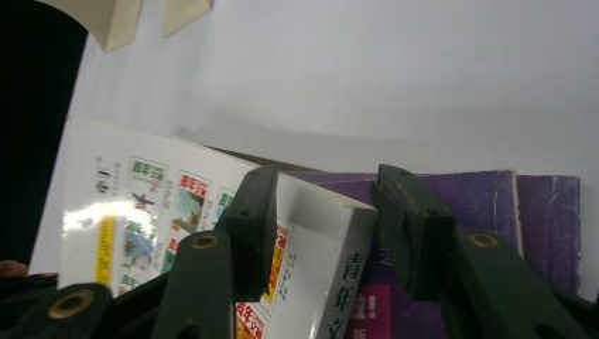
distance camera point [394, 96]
0.147 meters

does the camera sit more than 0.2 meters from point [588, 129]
no

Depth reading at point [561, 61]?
0.110 meters

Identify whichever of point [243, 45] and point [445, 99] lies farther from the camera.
point [243, 45]

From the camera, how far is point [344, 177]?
0.141 meters

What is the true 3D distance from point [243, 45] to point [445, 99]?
0.153 meters

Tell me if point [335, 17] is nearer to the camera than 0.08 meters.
no

